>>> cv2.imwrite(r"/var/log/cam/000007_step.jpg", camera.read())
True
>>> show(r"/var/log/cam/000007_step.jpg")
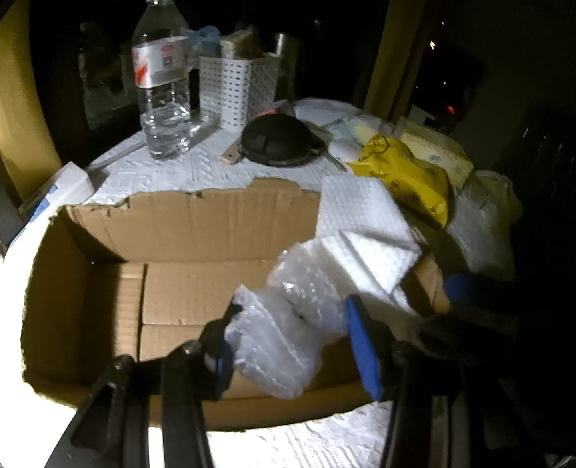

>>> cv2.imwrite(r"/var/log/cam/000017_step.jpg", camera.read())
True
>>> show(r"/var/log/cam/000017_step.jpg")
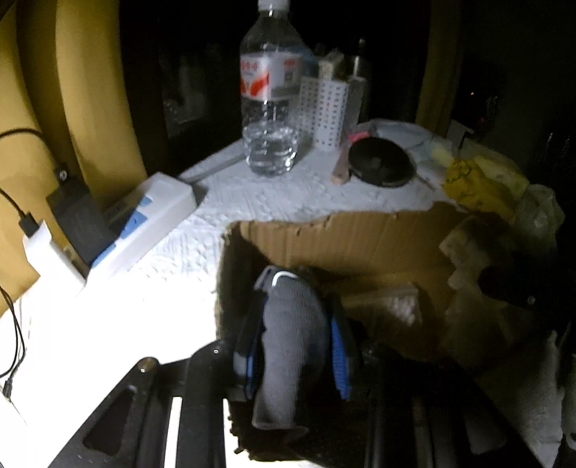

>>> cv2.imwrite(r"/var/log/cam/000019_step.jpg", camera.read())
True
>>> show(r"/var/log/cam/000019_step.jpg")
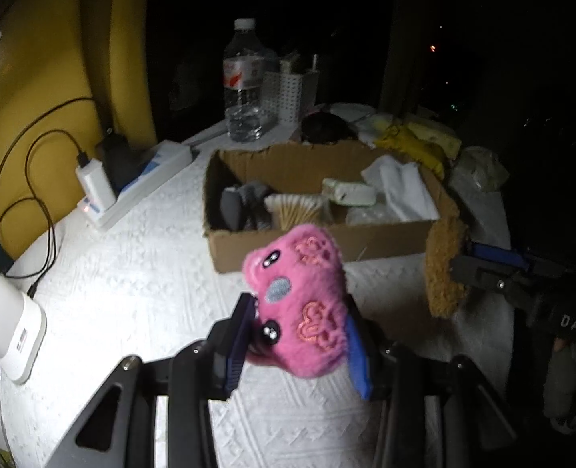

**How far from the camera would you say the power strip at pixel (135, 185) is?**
0.276 meters

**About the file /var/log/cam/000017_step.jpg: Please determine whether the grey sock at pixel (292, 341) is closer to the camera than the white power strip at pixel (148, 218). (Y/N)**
Y

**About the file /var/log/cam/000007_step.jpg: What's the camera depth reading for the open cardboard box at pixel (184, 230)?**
0.162 meters

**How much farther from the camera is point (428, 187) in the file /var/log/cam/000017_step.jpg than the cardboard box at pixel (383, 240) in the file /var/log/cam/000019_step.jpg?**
0.093 meters

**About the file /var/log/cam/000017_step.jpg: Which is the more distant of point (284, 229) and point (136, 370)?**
point (284, 229)

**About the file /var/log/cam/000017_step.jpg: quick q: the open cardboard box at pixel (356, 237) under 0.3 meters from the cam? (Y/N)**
Y

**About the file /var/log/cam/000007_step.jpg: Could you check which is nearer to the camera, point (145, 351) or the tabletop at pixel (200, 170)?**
point (145, 351)

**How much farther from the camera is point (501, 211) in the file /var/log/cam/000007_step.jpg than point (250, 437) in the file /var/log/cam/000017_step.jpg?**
0.197 meters

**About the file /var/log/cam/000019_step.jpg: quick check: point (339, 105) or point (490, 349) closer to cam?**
point (490, 349)

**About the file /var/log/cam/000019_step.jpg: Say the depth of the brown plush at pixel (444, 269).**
0.134 meters

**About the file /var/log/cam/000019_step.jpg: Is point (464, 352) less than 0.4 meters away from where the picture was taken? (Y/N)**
Y

